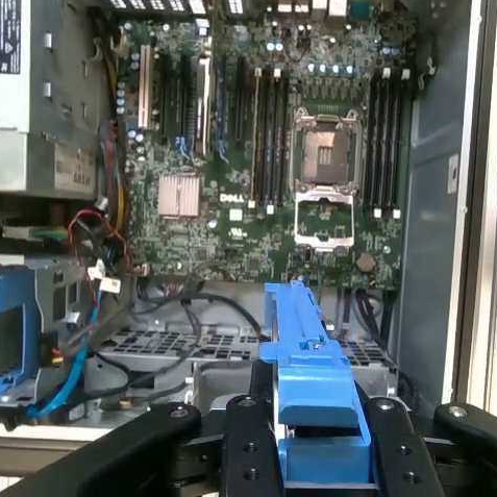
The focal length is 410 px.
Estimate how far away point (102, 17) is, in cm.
39.8
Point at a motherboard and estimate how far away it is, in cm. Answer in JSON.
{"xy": [264, 124], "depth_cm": 44.4}
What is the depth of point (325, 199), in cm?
45.2
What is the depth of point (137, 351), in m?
0.399
